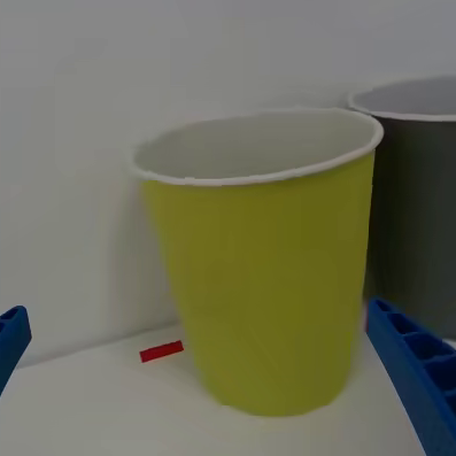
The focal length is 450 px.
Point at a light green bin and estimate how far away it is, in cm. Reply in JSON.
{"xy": [263, 272], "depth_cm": 32.3}
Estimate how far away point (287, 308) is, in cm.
33.9
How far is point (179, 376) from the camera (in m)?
0.451
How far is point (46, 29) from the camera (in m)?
0.406
